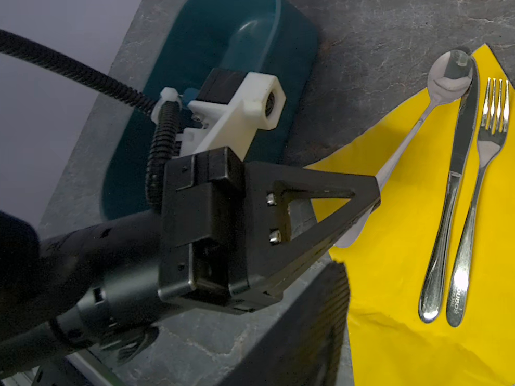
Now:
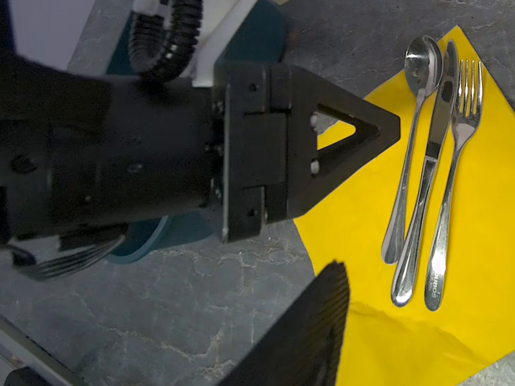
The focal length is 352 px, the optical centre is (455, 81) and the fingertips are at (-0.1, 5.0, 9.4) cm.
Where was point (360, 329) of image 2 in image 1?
[381, 340]
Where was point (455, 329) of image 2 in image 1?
[476, 347]
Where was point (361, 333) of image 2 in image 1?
[382, 345]
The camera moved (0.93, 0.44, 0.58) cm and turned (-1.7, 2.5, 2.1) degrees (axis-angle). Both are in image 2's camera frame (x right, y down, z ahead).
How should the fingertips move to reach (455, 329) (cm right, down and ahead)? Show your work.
Same point in image 1: (476, 347)
Lens distortion: small, but non-square pixels can throw off triangulation
Depth by eye ≈ 23.3 cm
Right of the camera ≈ 0.0 cm
Down from the camera ≈ 15.4 cm
From the fingertips = (right, down, depth) - fingertips = (0.0, 15.4, 23.3) - (-0.1, 5.0, 9.4) = (0.1, 10.4, 13.9) cm
Between the fingers? no
